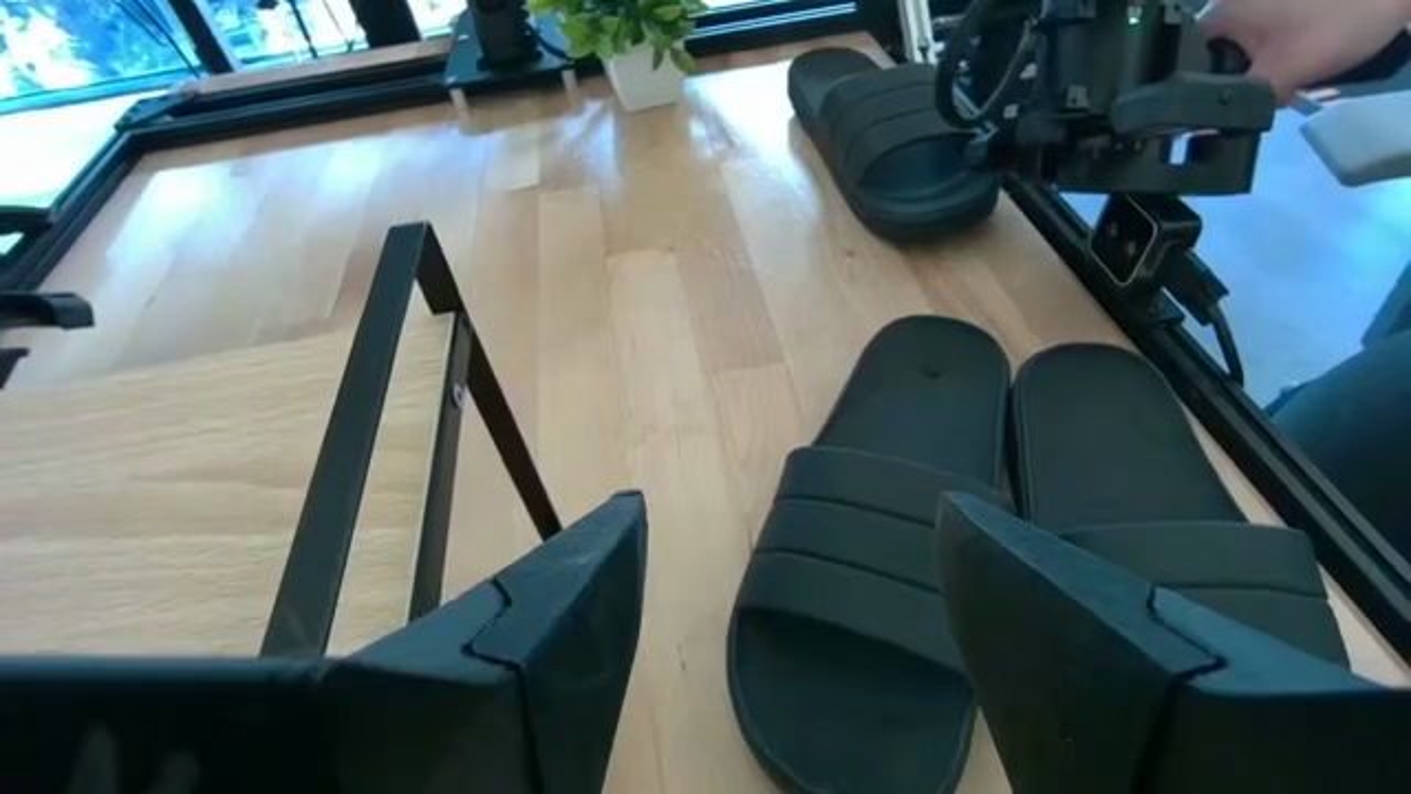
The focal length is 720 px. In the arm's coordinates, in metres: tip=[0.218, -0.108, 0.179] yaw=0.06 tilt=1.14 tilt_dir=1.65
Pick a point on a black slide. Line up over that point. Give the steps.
Black slide: at (849, 691)
Where the gripper would land: below the image
Gap right in the image ≈ 0.029 m
Gap up in the image ≈ 0.040 m
Image right, in the arm's axes = (cos(yaw), sin(yaw)) = (cos(0.06), sin(0.06)) = (0.998, 0.060)
Image up, in the arm's axes = (-sin(yaw), cos(yaw)) = (-0.060, 0.998)
Move = gap right × image right + gap up × image up = 0.029 × (0.998, 0.060) + 0.040 × (-0.060, 0.998) = (0.027, 0.042) m
Goal = tip + move = (0.218, -0.108) + (0.027, 0.042) = (0.245, -0.066) m
Distance to move = √(0.027² + 0.042²) = 0.050 m
Lined up already (within 0.02 m)? 0.050 ≥ 0.02, so no
